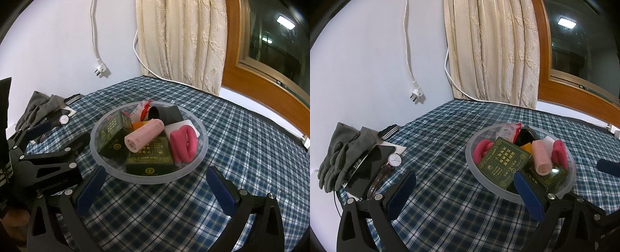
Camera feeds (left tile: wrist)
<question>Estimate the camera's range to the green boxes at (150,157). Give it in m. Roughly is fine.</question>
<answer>0.16 meters</answer>
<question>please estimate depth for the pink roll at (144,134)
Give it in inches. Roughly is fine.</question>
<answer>7 inches</answer>
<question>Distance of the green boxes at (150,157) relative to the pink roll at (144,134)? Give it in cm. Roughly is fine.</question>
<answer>3 centimeters</answer>
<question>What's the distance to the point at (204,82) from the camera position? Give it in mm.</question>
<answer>471 millimeters</answer>
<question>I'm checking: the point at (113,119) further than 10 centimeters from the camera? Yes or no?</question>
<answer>Yes</answer>
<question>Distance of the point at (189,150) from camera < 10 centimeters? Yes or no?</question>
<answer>No</answer>
